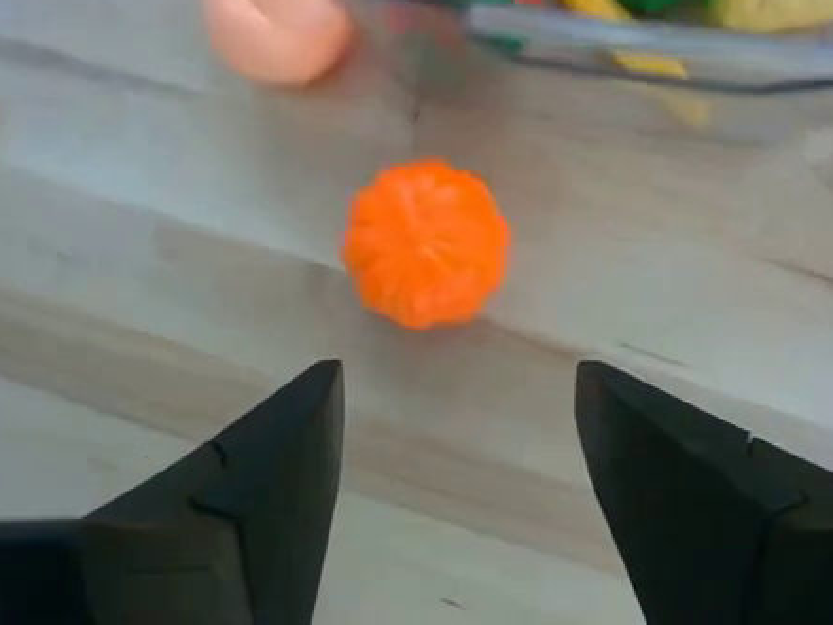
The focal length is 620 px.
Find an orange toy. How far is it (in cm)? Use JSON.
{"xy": [426, 237], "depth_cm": 17.7}
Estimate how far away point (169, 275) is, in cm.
22.8
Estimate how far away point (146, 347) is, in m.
0.229
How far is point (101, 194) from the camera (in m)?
0.231
